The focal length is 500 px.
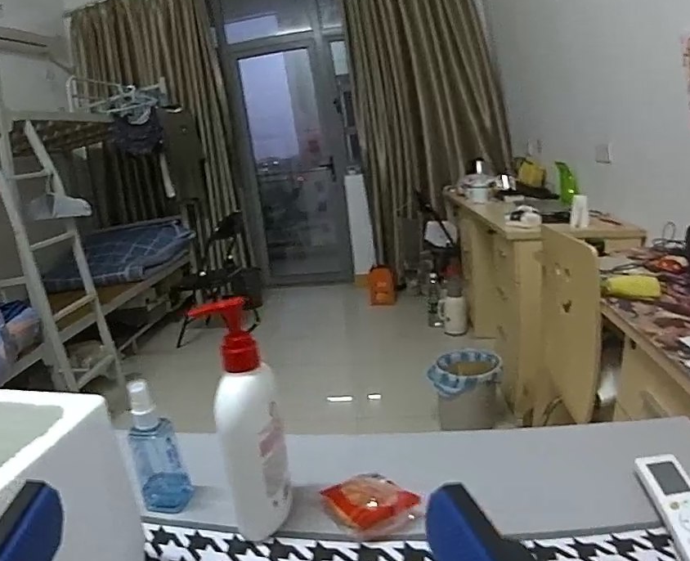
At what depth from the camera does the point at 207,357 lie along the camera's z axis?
9.148 ft

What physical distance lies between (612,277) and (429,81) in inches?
117.39

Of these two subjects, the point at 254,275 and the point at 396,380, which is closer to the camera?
the point at 396,380

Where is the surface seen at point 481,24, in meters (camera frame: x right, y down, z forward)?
(1.115, -1.959, 3.407)

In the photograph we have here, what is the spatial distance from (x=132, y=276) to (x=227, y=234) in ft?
2.38

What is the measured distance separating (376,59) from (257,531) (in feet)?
12.07

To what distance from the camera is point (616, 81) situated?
170.3 cm

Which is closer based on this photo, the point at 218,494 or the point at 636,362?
the point at 218,494

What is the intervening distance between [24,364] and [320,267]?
8.793 ft

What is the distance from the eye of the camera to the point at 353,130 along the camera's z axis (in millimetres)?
3830

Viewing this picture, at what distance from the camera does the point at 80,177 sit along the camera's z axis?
12.214 feet

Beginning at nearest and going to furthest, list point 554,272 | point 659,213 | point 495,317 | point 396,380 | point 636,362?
point 636,362 → point 554,272 → point 659,213 → point 495,317 → point 396,380

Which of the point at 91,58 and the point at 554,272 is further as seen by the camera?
the point at 91,58

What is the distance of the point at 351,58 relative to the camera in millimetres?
3549

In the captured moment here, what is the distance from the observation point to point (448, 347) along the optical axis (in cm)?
265.1

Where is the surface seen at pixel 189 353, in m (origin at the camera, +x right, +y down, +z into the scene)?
(-0.927, 0.432, 2.873)

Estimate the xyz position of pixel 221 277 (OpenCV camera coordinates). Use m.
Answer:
(-0.794, -0.024, 3.174)

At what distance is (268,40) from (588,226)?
2999mm

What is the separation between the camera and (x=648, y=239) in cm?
165.3

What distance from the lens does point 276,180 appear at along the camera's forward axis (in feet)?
13.06

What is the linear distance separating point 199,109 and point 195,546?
380.0 centimetres

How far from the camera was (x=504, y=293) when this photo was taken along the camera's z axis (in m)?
1.95

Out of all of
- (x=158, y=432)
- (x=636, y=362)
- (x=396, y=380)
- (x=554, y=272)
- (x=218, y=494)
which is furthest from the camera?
(x=396, y=380)
